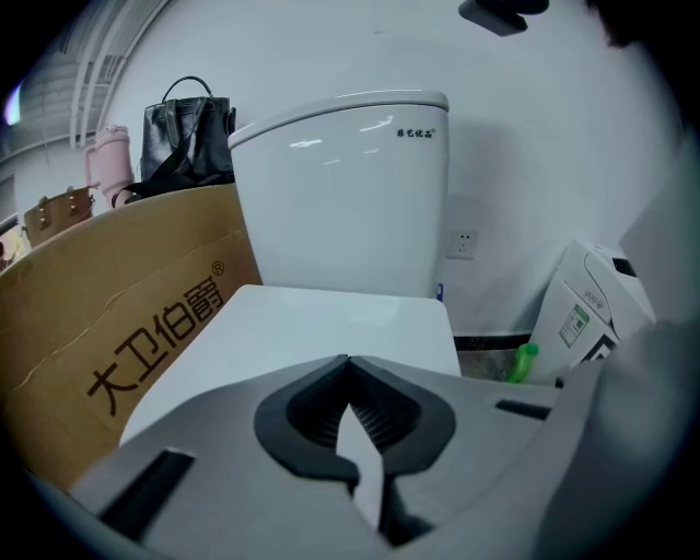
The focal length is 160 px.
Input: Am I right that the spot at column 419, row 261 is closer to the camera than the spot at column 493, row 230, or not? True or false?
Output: True.
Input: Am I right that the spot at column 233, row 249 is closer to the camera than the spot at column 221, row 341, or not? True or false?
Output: False.
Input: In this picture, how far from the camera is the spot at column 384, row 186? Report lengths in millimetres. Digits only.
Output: 200
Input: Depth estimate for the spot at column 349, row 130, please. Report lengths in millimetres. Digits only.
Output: 172
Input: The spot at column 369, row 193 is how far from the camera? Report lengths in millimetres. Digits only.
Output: 208
